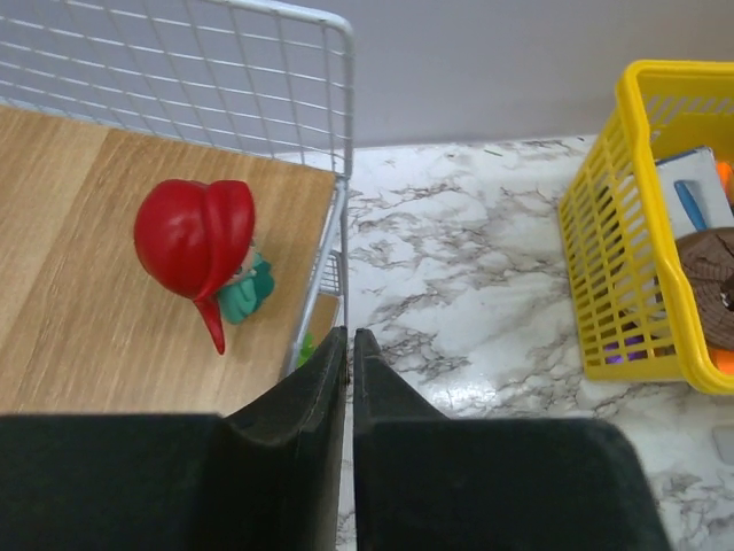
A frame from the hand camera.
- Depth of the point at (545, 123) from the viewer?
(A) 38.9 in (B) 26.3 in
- B
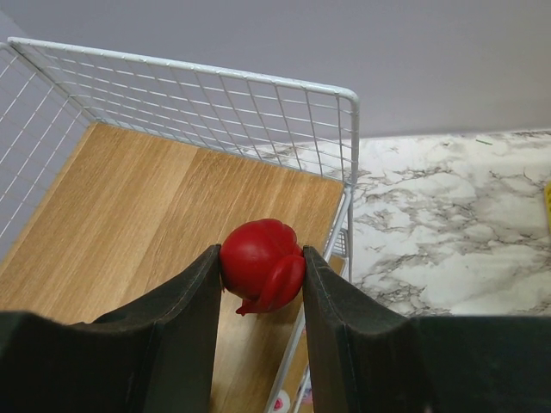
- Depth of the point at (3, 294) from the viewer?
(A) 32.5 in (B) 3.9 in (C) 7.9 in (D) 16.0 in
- C
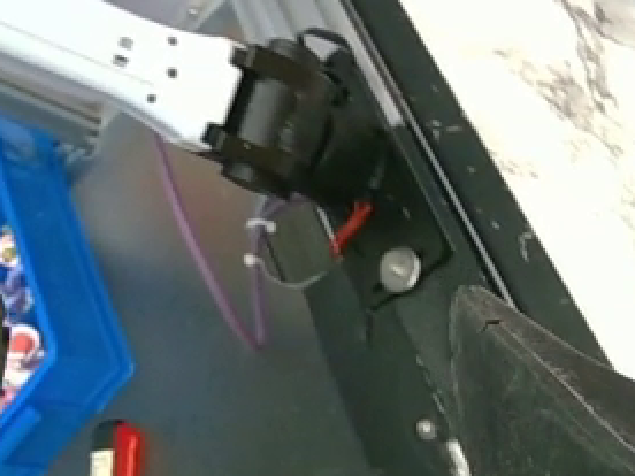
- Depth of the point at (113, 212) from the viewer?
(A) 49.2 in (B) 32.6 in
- B
